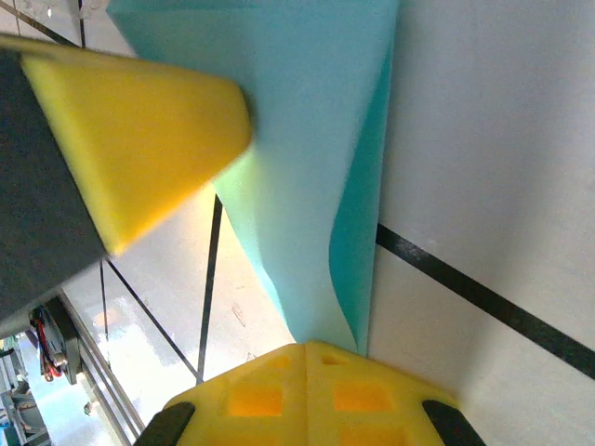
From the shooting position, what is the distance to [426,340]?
0.227 feet

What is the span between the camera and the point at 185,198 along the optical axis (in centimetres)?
7.4

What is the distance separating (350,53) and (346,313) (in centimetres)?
5.2

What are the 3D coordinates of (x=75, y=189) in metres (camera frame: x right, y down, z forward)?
(-0.038, -0.007, 0.063)

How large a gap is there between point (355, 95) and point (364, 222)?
23 millimetres

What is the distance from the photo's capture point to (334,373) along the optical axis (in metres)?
0.073

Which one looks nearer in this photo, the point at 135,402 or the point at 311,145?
the point at 311,145

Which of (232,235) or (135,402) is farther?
(135,402)

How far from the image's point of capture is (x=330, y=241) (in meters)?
0.079

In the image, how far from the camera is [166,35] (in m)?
0.097

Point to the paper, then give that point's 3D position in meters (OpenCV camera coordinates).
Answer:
(307,167), at (0.002, -0.012, 0.077)

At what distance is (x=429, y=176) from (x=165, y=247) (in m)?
0.108

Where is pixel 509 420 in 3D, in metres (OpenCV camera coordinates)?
(0.036, 0.033, 0.061)

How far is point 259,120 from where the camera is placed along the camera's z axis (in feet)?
0.267

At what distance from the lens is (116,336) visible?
8.68 inches

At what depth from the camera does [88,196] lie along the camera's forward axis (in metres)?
0.063

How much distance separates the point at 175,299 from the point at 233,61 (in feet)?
0.320
